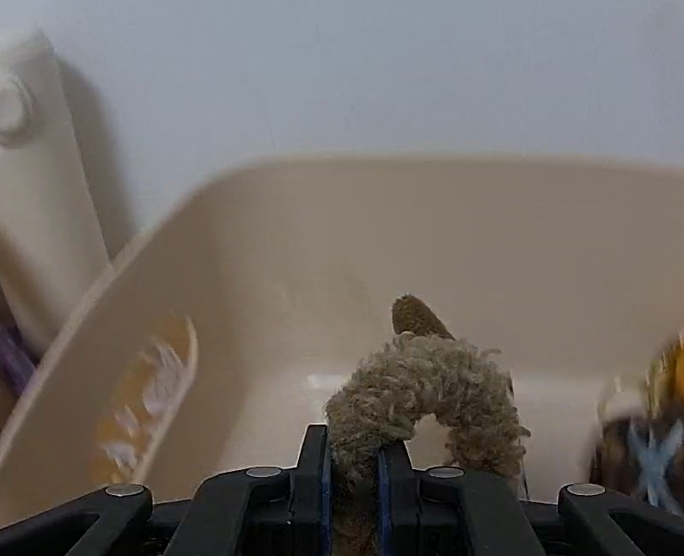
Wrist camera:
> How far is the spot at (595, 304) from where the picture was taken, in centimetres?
About 26.7 cm from the camera.
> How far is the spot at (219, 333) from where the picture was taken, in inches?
The depth is 10.3 in.
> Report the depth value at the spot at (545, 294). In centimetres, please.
Around 27.0 cm.
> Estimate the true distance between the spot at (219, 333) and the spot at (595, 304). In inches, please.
~6.4 in
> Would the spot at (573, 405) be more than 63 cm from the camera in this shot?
no
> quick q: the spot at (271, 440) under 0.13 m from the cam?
no
